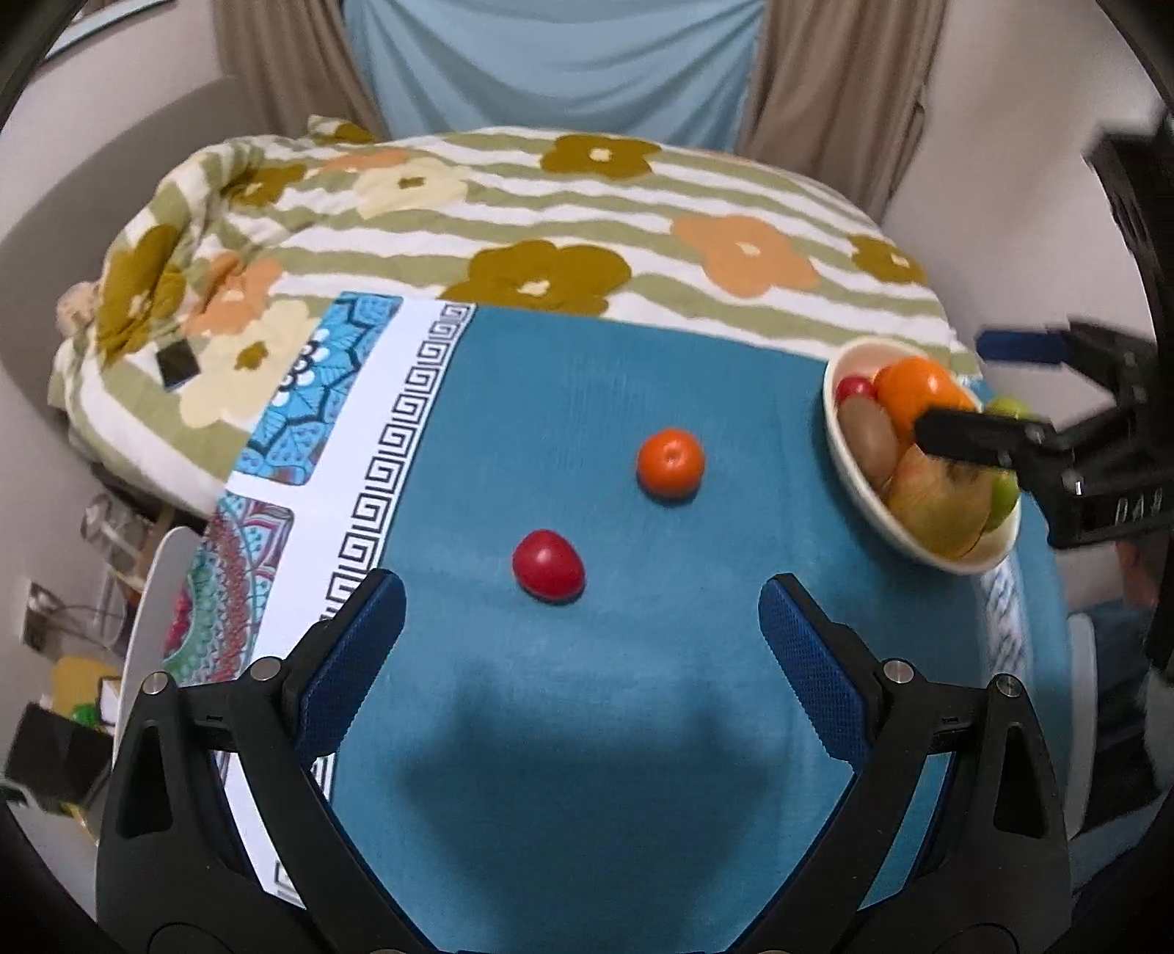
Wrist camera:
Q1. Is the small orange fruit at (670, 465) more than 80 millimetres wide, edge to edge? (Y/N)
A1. N

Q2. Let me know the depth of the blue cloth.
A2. ~190 millimetres

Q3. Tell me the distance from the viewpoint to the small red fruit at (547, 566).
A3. ~203 millimetres

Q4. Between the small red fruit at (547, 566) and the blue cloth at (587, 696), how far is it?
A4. ~66 millimetres

